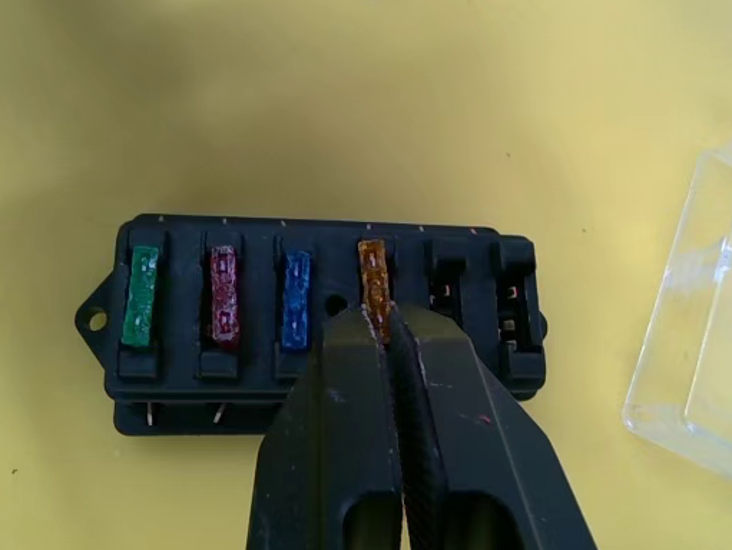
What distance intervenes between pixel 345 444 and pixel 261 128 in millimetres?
111

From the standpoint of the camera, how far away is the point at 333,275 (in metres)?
0.125

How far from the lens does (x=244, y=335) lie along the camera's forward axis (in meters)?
0.118

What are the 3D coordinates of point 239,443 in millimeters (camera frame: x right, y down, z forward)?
(-30, 40, 132)

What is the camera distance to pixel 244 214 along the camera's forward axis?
0.482 ft

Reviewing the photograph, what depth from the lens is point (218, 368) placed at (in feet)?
0.366

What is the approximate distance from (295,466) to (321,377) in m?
0.013

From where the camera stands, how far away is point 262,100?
0.508 ft

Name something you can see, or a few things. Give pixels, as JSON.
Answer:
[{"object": "black fuse box", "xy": [317, 312]}]

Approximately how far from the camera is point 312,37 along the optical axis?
6.40 inches

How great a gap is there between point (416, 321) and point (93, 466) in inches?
3.31

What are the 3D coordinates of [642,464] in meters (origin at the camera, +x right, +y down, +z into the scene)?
(0.071, 0.049, 0.148)

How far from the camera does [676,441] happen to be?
5.94 inches

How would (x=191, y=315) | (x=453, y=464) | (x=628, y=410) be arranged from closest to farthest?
(x=453, y=464) → (x=191, y=315) → (x=628, y=410)

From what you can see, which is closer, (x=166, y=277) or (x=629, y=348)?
(x=166, y=277)

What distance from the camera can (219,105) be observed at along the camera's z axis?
15.2 centimetres

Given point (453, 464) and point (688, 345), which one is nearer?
point (453, 464)
